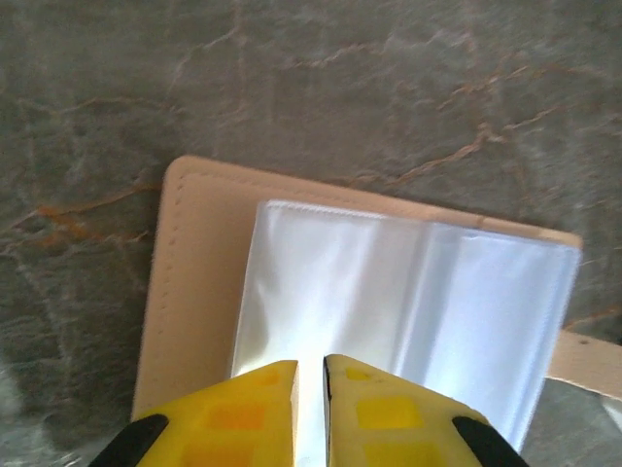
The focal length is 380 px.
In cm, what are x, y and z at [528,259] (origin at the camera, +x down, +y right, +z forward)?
(0.9, 7.9, 13.6)

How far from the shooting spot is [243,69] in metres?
0.089

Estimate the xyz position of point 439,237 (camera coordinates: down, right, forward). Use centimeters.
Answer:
(0.1, 4.1, 11.9)

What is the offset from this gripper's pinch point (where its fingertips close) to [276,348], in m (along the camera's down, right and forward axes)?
(-0.004, -0.009, 0.009)

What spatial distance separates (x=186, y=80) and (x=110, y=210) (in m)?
0.033

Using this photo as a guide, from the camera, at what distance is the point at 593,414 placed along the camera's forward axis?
0.201 metres

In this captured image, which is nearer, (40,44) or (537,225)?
(40,44)

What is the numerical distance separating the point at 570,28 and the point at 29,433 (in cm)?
20.1

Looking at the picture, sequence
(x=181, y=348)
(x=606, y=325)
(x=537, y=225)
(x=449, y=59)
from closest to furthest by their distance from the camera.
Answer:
(x=181, y=348)
(x=449, y=59)
(x=537, y=225)
(x=606, y=325)

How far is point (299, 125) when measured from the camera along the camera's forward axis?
0.098 meters

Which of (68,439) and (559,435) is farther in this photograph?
(559,435)

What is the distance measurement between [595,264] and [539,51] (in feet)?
0.333

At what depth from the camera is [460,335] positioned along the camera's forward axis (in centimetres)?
13.0

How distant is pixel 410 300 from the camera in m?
0.119

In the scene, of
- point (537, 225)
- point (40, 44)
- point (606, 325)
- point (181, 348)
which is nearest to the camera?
point (40, 44)

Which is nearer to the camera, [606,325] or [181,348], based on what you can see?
[181,348]

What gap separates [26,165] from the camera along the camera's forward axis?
75 millimetres

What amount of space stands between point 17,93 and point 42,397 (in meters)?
0.065

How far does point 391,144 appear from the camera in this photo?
0.112m

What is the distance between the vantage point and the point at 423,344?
0.408ft

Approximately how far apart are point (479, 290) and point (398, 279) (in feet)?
0.113

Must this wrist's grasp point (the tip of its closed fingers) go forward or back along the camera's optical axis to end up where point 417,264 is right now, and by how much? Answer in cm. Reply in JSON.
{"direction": "forward", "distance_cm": 2.4}

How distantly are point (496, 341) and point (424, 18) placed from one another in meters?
0.111

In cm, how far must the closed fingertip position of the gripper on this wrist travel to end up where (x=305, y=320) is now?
1.5

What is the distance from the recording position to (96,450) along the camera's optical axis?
0.302ft

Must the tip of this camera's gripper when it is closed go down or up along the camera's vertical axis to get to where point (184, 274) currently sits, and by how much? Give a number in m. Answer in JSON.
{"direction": "up", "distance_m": 0.025}

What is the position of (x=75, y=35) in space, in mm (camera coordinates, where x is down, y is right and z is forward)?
(-39, -45, 74)
